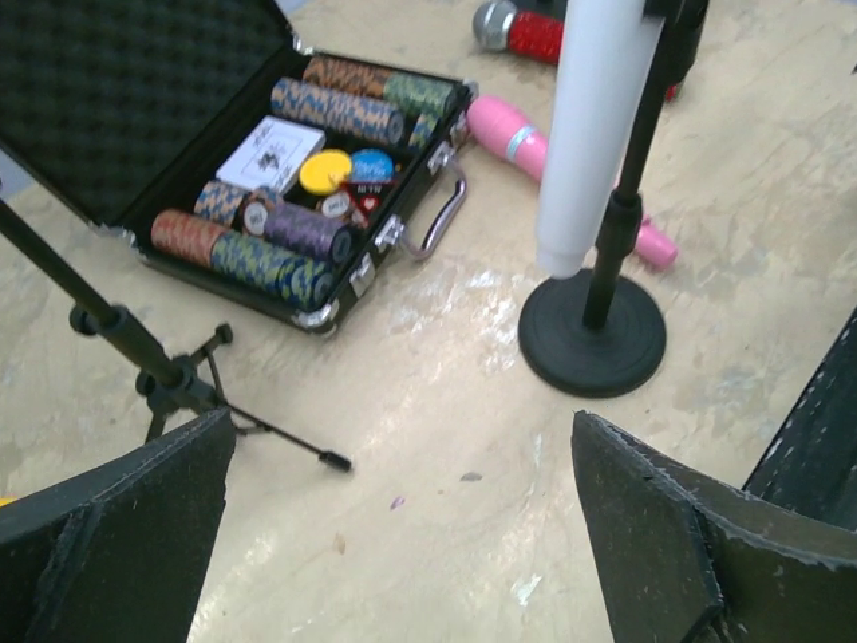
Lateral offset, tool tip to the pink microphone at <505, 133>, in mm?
right: 74

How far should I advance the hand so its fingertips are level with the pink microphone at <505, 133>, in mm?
393

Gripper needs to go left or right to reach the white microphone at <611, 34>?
right

